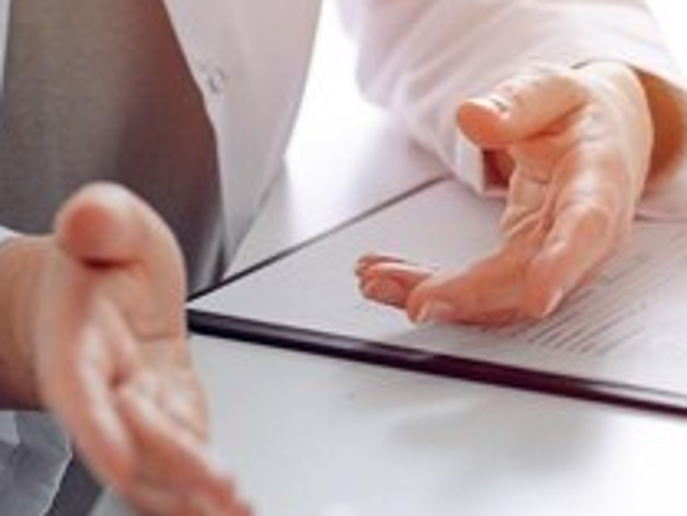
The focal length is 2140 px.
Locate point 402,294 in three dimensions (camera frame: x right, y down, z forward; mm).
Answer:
(25, 15, 893)

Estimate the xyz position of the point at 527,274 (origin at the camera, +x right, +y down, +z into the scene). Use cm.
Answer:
(8, 1, 88)

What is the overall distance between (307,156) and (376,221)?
189mm

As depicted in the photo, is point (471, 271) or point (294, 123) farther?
point (294, 123)

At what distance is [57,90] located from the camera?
1.15 m

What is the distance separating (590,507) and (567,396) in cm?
9

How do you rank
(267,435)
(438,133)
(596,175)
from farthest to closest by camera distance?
(438,133) > (596,175) > (267,435)

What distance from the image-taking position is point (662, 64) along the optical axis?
1.07 m

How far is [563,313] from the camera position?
35.4 inches

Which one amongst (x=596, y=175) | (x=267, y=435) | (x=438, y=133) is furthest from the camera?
(x=438, y=133)

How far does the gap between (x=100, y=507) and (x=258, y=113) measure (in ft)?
1.61

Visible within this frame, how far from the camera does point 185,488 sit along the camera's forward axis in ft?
2.23

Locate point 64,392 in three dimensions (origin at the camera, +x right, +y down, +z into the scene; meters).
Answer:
(-0.09, 0.04, 0.69)

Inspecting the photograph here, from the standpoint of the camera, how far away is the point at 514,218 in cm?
95

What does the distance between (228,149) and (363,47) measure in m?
0.16

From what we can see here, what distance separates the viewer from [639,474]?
754 mm

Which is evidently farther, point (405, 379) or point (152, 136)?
point (152, 136)

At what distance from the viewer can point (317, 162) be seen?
1.20 metres

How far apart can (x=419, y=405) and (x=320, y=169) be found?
0.39 m

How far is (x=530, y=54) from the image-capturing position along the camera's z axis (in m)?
1.09

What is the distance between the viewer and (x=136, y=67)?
118 cm

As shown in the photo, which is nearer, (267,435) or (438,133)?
(267,435)

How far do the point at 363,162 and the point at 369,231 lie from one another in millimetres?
173
